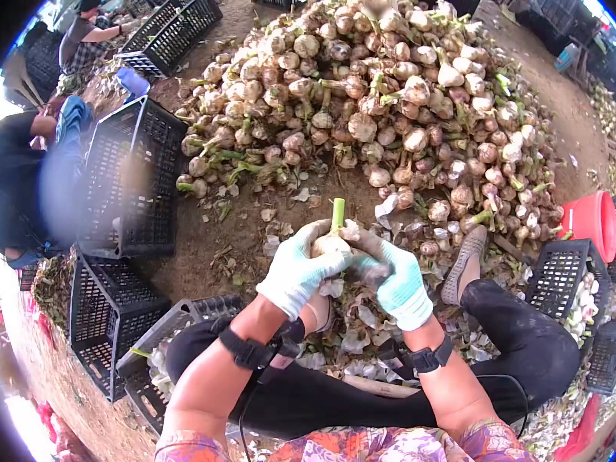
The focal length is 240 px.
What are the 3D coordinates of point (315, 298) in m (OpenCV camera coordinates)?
(0.015, 0.149, 0.510)

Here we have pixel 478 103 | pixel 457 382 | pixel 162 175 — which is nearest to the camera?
pixel 457 382

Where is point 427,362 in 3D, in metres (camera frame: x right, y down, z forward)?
(0.144, 0.160, 0.230)

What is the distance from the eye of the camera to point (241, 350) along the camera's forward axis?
8.93 inches

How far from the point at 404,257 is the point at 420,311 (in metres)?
0.07

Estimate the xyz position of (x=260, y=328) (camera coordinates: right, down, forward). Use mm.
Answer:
(-52, 104, 236)

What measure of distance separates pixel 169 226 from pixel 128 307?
27.3 centimetres

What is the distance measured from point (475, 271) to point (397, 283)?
39.2 centimetres

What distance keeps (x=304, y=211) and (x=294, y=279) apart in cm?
38.2

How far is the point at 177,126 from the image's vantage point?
61.8 centimetres

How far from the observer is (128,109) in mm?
490

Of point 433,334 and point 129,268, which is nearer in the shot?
point 433,334

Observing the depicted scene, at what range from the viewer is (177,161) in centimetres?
64.6

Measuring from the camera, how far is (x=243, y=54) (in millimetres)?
561

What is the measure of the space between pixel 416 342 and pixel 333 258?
0.489 ft

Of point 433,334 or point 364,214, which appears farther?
point 364,214

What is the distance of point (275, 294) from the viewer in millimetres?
239

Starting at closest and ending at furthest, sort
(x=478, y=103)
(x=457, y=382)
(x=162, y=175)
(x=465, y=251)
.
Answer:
(x=457, y=382) → (x=478, y=103) → (x=465, y=251) → (x=162, y=175)

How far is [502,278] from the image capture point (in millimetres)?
532

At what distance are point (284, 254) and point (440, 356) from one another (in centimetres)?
22.4

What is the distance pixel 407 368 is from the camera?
0.27m

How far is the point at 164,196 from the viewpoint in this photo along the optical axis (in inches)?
23.89

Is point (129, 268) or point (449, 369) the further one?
point (129, 268)
